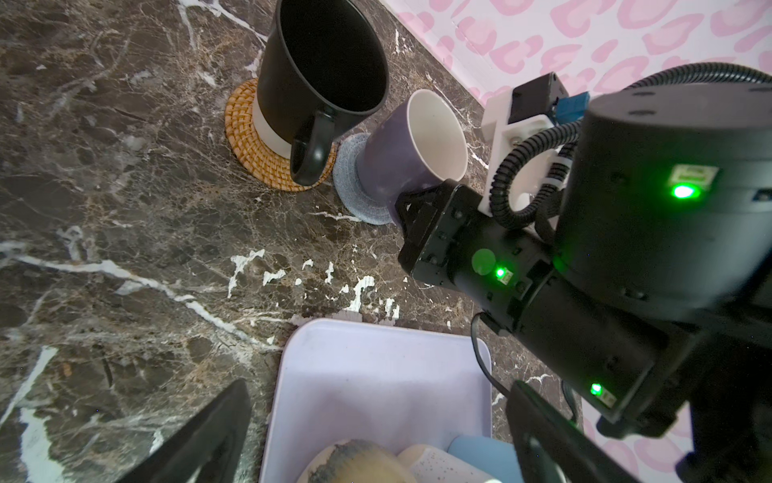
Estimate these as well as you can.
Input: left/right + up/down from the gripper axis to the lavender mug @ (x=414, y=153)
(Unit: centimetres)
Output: The sideways and vertical offset from the gripper's axis to the lavender mug @ (x=414, y=153) is 3.5 cm to the right and 4.7 cm up.
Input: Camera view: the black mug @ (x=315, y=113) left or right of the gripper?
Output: To reach the black mug @ (x=315, y=113), the hand has to go left.
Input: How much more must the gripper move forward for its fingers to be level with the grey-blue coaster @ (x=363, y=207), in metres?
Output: Looking down the gripper's axis, the fingertips are behind the grey-blue coaster @ (x=363, y=207) by 0.227 m.
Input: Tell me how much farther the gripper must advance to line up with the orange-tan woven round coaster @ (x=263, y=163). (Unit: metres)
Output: Depth-wise, along the approach, the orange-tan woven round coaster @ (x=263, y=163) lies in front of the fingers by 0.189 m.
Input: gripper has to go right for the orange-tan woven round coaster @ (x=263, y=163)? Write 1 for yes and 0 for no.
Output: 0
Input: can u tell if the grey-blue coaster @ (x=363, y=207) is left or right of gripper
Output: Relative to the end effector, the grey-blue coaster @ (x=363, y=207) falls on the left.
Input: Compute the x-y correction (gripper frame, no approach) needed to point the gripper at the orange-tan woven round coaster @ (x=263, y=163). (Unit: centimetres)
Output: In the gripper's own frame, pointing the fingers straight at the orange-tan woven round coaster @ (x=263, y=163) calls for a shift of 9.9 cm to the left and 3.6 cm up.
